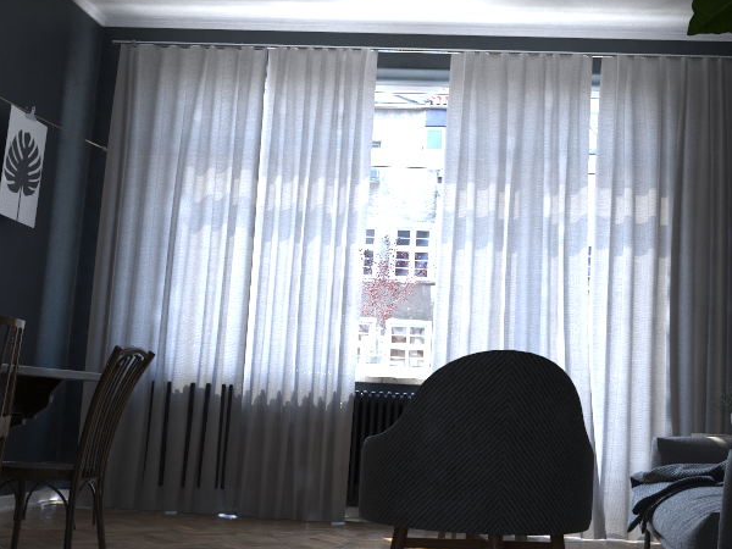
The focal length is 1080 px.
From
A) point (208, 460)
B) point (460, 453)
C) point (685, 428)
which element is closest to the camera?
point (460, 453)

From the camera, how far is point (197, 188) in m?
6.55

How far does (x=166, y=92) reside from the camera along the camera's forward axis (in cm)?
667

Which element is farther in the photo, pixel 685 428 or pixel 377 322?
pixel 377 322

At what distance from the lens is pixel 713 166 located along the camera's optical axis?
19.9ft

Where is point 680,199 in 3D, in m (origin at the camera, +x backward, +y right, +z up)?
(-6.03, 1.79, 0.43)

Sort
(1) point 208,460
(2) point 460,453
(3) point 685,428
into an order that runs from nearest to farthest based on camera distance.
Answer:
(2) point 460,453 < (3) point 685,428 < (1) point 208,460

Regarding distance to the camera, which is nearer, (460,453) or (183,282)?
(460,453)

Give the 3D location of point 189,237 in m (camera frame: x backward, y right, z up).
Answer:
(-6.53, -1.04, 0.22)

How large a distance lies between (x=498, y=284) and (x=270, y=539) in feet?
6.29

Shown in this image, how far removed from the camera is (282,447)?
623cm

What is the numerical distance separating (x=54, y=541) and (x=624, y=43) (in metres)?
4.17

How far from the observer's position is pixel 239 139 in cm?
653

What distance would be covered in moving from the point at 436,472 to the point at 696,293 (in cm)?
370

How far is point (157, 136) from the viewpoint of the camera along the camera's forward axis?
6687 mm

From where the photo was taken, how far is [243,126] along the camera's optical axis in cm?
655

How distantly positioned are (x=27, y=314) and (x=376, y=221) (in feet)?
6.84

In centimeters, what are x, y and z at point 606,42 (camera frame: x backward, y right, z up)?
(-645, 146, 141)

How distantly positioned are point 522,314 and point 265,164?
5.82 ft

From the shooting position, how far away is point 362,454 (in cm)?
294

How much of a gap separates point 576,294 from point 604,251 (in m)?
0.30

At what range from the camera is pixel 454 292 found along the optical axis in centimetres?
618
